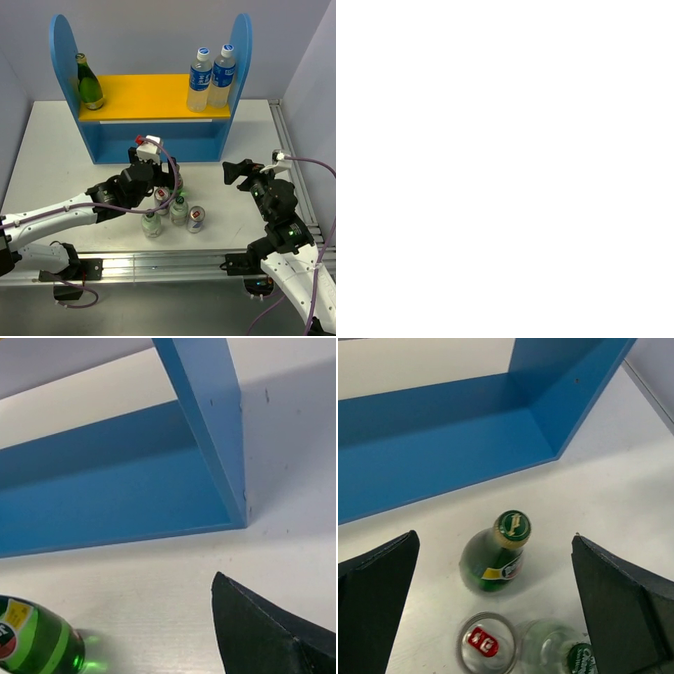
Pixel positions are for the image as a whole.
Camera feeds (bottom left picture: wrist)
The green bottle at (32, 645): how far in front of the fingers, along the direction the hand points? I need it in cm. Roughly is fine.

7 centimetres

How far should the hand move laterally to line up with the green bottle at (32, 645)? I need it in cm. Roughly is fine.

6 centimetres left

